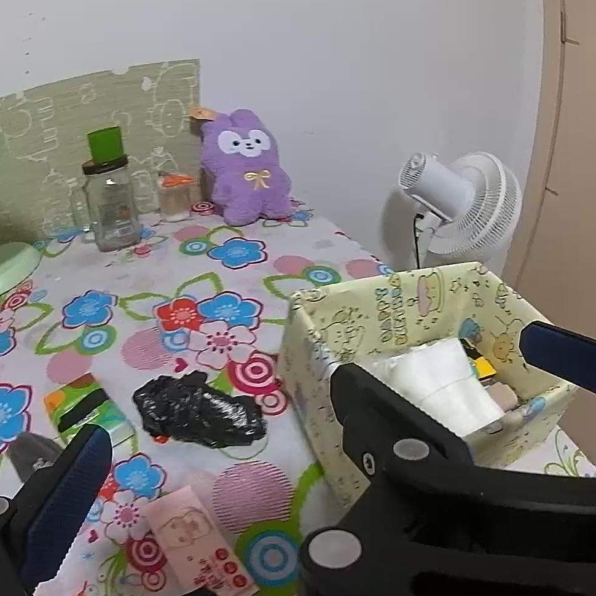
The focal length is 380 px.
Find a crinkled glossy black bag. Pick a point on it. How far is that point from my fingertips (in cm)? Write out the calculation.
Where the fingertips would meet: at (254, 421), depth ≈ 13.1 cm
Crinkled glossy black bag: at (199, 413), depth ≈ 27.6 cm
Ahead = object depth - fingertip depth = 27.6 - 13.1 = 14.5 cm
Right of the fingertips ≈ -4.1 cm
Down from the fingertips ≈ 3.3 cm
Straight-line distance = sqrt(ahead^2 + right^2 + down^2) = sqrt(14.5^2 + (-4.1)^2 + 3.3^2) = 15.4 cm
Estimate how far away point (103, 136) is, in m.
0.462
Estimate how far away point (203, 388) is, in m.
0.285
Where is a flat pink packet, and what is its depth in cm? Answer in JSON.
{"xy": [206, 561], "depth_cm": 20.2}
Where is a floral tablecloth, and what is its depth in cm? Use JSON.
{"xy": [104, 324], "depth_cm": 40.9}
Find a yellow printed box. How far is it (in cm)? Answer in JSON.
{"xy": [381, 318], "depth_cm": 29.8}
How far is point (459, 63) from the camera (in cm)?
68.9
